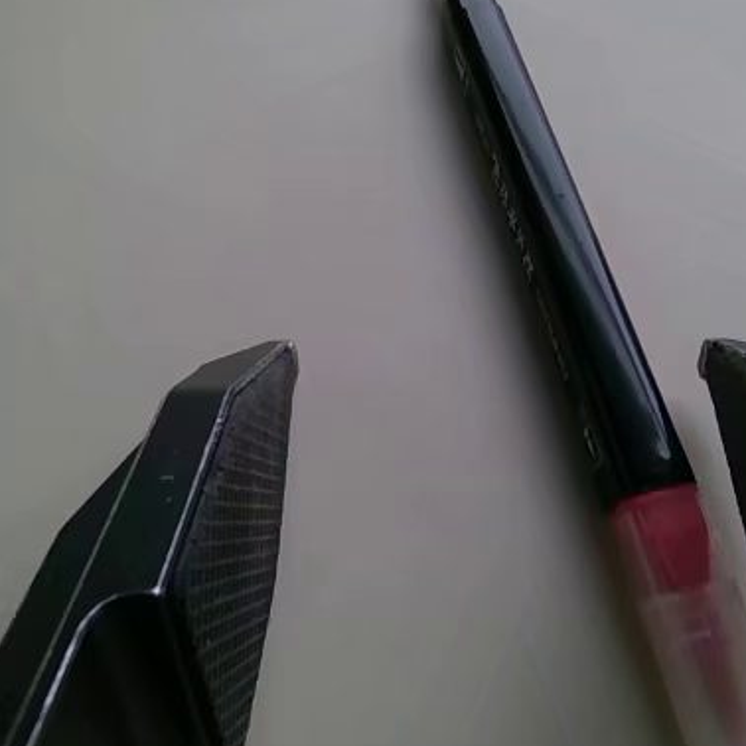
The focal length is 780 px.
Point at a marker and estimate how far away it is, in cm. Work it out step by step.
Position in the image: (642, 476)
Endpoints: (564, 383), (642, 355)
Apparent size = √((642 − 564)² + (383 − 355)²) = 83 px
True size ≈ 1.1 cm
Depth = focal length × true size / apparent size = 780 × 1.1 / 83 = 10.3 cm
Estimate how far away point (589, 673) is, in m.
0.094
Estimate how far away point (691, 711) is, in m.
0.089
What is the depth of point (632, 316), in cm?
11.8
